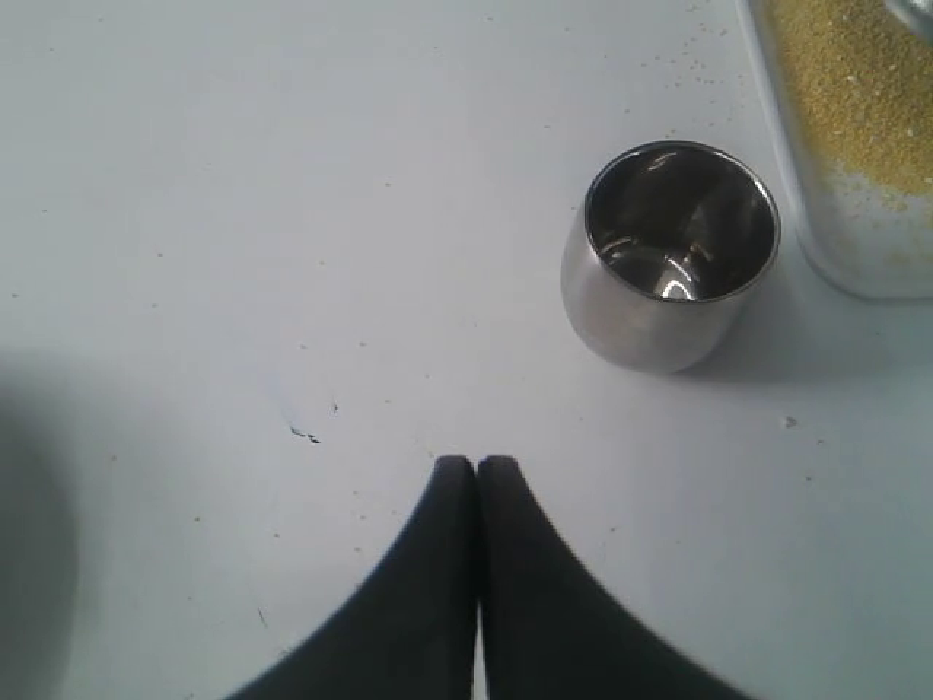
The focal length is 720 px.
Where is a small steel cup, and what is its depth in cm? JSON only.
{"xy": [675, 236], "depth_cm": 30.3}
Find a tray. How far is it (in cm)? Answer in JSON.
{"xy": [866, 239], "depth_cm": 33.2}
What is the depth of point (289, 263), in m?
0.335
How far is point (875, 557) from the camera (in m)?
0.274
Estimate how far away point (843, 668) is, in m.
0.256
